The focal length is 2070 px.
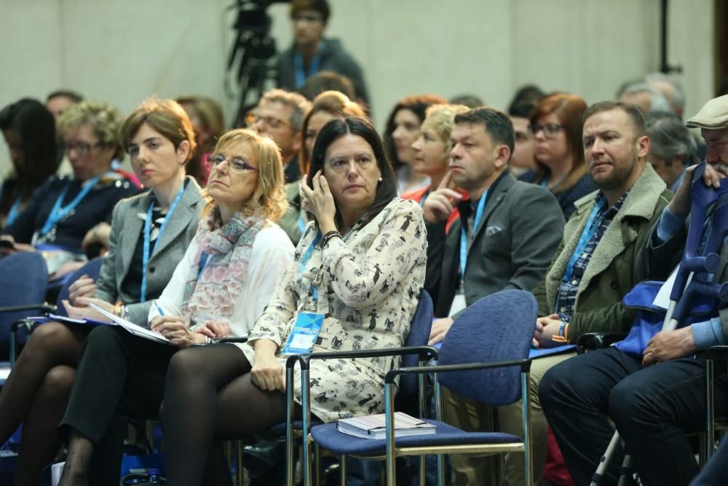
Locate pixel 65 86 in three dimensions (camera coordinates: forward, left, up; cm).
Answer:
(1577, 228, 119)

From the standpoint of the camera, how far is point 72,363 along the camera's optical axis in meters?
8.06

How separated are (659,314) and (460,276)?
189cm

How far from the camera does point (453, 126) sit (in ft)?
30.2

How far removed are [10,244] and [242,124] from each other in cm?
212

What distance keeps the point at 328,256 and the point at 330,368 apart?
1.22 ft

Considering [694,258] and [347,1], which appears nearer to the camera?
[694,258]

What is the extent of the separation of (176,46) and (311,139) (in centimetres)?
622

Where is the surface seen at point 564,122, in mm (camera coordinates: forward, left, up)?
(9742, -944, 569)

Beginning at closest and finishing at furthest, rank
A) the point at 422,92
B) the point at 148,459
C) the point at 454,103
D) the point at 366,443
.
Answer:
1. the point at 366,443
2. the point at 148,459
3. the point at 454,103
4. the point at 422,92

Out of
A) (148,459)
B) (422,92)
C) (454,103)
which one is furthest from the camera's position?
(422,92)

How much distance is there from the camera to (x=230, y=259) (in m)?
8.02

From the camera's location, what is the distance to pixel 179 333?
7572 millimetres

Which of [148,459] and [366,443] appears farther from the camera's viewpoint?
[148,459]

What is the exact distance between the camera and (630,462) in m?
6.73

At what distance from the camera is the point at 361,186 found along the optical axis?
7219 mm

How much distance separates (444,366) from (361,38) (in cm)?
1012

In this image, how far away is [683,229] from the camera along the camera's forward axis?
7.03 meters

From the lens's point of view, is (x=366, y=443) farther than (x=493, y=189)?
No

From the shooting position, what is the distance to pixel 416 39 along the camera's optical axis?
52.0ft

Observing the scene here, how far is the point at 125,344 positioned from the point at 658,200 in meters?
2.03

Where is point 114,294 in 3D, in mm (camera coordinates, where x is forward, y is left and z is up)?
(9138, 1100, -225)

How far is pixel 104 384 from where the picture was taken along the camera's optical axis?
7.49 metres
